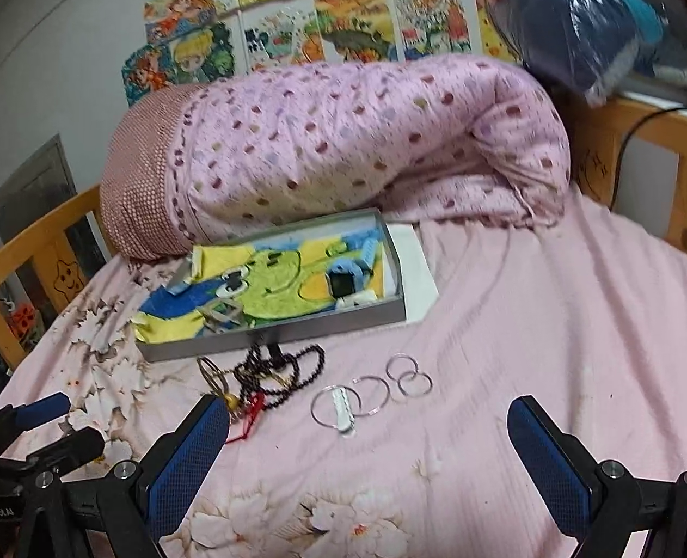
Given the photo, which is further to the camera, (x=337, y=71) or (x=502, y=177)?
(x=337, y=71)

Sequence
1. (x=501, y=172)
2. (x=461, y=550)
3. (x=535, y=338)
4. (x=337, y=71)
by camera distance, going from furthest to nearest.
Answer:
(x=337, y=71), (x=501, y=172), (x=535, y=338), (x=461, y=550)

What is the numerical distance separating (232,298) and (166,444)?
41.2 centimetres

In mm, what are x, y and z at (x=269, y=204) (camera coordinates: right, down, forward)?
(-123, -123, 536)

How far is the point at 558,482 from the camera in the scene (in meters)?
0.062

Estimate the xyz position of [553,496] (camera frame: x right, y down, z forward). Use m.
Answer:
(0.056, 0.058, 0.062)

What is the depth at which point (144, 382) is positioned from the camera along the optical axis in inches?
13.77

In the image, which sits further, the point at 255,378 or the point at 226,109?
the point at 226,109

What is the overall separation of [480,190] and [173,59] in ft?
4.044

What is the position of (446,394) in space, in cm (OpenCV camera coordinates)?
(8.5, 9.6, 25.7)

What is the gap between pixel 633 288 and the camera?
0.849 feet

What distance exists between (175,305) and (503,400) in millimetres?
467

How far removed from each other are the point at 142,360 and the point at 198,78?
3.662 ft

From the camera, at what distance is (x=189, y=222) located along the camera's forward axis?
554 mm

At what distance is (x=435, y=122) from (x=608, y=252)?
295 mm

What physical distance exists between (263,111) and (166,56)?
2.991 feet

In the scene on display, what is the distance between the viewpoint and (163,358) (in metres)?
0.378

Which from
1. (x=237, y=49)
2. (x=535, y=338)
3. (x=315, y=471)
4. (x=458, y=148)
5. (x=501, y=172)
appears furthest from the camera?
(x=237, y=49)

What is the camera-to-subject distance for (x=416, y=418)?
0.246m

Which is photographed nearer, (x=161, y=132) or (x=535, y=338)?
(x=535, y=338)

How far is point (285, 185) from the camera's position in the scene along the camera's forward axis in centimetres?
50.2

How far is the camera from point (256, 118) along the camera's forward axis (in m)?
0.528

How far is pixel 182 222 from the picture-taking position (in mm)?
557
